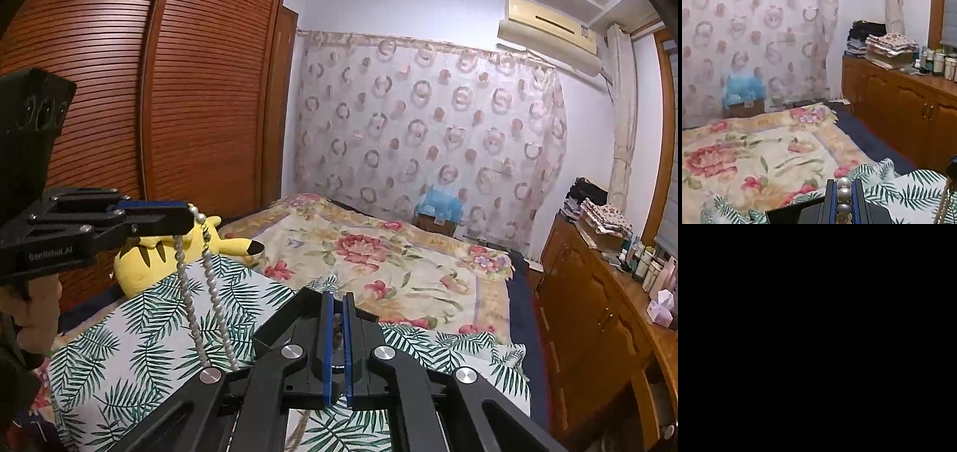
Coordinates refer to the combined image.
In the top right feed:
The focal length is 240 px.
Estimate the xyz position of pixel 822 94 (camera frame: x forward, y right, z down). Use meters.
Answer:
(2.371, 0.026, -0.165)

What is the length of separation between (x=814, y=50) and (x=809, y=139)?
117.3 centimetres

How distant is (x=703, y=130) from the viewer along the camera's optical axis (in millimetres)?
1321

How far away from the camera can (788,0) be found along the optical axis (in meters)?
1.952

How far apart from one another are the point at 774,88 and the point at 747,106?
1.216 feet

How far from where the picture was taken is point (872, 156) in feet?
3.643

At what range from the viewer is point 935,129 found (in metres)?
1.435

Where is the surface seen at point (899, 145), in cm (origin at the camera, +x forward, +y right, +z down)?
(180.7, 62.1, 26.2)

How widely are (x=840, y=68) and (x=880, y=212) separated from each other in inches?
93.09

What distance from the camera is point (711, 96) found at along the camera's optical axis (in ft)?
6.446

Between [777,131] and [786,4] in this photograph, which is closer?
[777,131]

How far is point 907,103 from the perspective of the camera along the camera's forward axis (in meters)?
1.643

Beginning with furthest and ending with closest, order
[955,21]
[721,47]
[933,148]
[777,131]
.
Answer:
[721,47]
[955,21]
[933,148]
[777,131]

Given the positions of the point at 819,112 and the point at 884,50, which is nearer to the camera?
the point at 819,112

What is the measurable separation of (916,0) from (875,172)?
5.769ft

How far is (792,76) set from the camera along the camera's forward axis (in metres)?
2.200

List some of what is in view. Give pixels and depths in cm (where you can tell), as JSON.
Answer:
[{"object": "beige strand", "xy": [940, 212]}, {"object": "wooden cabinet", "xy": [923, 110], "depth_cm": 151.5}]

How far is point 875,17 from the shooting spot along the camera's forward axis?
2317 millimetres
